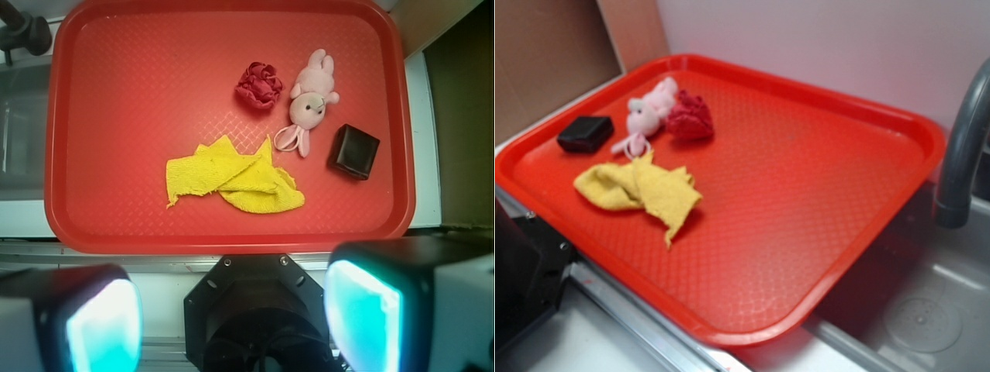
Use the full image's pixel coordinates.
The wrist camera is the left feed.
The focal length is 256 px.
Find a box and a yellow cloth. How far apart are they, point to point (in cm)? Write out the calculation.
Box: at (354, 152), depth ≈ 26.4 cm
Yellow cloth: at (231, 178), depth ≈ 27.0 cm
Difference across the image ≈ 13.2 cm
Depth difference = 27.0 - 26.4 = 0.6 cm
Total distance = √(difference across the image² + depth difference²) = √(13.2² + 0.6²) = 13.2 cm
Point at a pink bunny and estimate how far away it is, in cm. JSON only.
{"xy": [313, 103], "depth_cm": 25.4}
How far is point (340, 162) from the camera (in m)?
0.263
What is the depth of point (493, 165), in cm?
22.7
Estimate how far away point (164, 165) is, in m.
0.283
